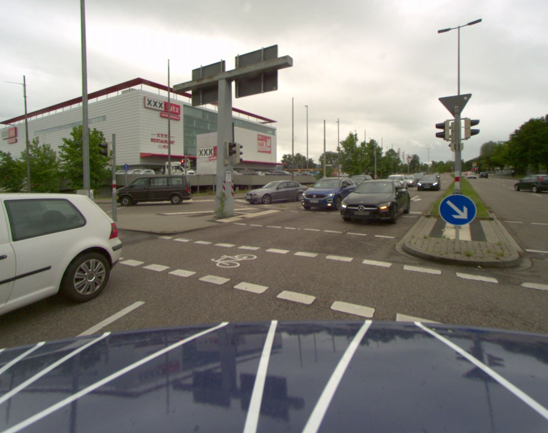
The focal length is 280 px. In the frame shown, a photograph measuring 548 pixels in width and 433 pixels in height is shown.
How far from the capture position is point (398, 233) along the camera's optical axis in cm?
843

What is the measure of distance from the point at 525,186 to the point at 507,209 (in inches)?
578

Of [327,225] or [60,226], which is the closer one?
[60,226]

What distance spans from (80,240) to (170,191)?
1510cm

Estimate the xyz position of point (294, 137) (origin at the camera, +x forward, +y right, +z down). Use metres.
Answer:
(34.21, 2.62, -10.03)

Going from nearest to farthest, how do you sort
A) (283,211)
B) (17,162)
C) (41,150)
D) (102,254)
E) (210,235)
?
1. (102,254)
2. (210,235)
3. (283,211)
4. (17,162)
5. (41,150)

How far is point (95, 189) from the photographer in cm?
3147

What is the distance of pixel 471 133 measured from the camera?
7.38m

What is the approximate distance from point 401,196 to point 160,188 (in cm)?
1435

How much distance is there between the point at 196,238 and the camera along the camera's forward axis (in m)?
8.46

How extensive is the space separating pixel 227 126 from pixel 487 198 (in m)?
17.3

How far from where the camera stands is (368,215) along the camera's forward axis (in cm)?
944

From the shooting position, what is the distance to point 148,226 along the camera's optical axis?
10506mm

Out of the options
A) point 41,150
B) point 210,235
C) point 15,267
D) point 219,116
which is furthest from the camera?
point 41,150

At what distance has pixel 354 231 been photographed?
8.82 metres

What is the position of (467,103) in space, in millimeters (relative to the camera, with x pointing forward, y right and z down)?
(7529, 5508, -3188)

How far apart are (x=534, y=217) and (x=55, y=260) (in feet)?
46.4

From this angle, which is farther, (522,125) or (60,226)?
(522,125)

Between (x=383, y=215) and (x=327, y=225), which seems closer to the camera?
(x=383, y=215)

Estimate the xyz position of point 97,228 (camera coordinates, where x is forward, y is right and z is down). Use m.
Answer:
(3.97, -2.47, 0.15)

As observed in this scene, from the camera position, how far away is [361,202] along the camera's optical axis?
9625 mm

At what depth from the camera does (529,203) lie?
14828mm

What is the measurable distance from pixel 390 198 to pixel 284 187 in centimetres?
951
